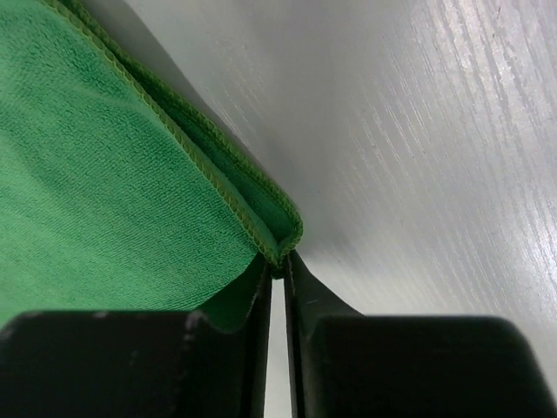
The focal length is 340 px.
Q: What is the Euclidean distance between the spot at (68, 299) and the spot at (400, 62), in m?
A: 0.242
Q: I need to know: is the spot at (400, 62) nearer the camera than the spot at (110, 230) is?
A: Yes
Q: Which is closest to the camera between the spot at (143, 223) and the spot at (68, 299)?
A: spot at (143, 223)
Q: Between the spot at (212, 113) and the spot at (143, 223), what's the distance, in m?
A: 0.069
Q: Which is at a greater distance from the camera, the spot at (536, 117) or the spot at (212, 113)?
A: spot at (212, 113)
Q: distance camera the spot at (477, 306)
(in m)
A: 0.156
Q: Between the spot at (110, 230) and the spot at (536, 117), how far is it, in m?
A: 0.183
